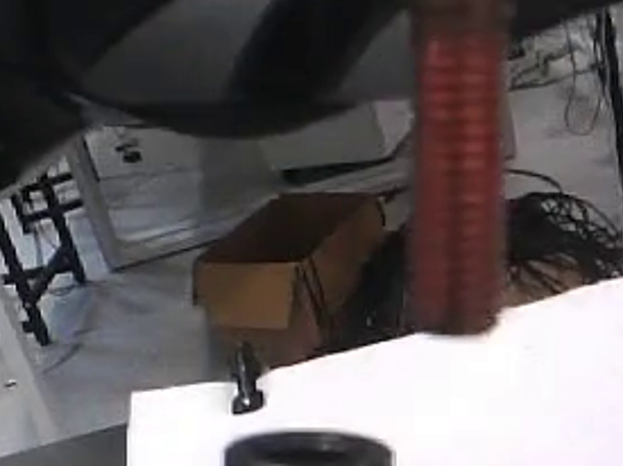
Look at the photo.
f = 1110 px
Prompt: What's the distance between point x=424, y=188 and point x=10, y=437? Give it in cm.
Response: 222.6

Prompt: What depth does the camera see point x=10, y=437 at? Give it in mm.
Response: 2210

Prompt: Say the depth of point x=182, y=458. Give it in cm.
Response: 68.0

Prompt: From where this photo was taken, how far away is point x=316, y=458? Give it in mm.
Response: 107

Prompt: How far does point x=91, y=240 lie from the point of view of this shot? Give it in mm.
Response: 3036

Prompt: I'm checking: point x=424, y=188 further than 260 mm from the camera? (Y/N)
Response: N

